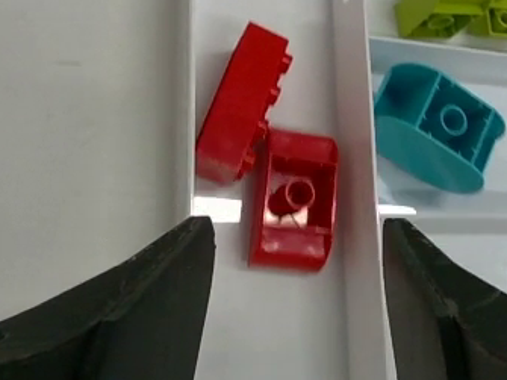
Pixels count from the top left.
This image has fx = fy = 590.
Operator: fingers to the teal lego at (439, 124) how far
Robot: 4.9 inches
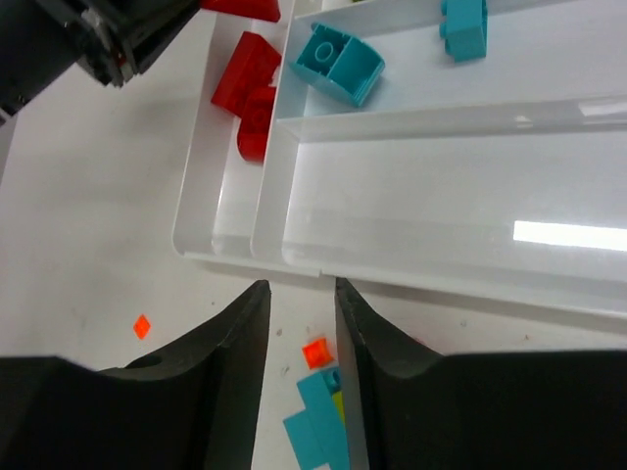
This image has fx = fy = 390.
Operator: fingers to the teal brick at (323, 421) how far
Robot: 4.5 inches
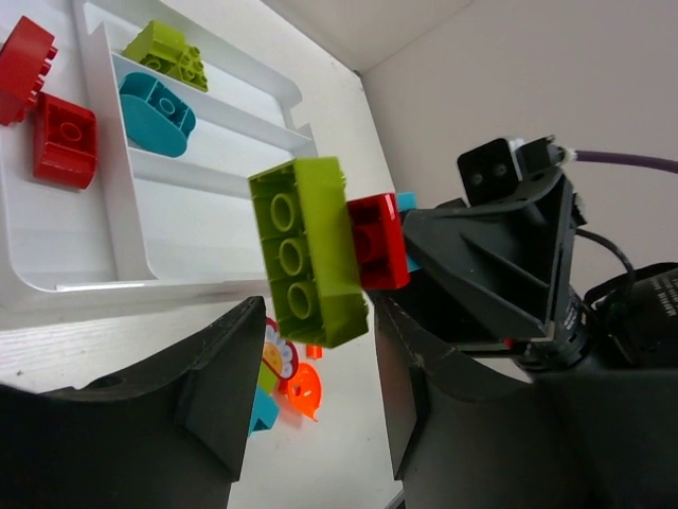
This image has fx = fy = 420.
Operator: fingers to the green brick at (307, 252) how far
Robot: 0.8 inches
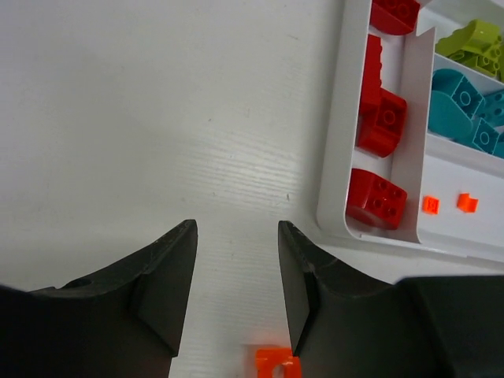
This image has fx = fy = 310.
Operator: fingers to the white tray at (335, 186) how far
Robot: 5.0 inches
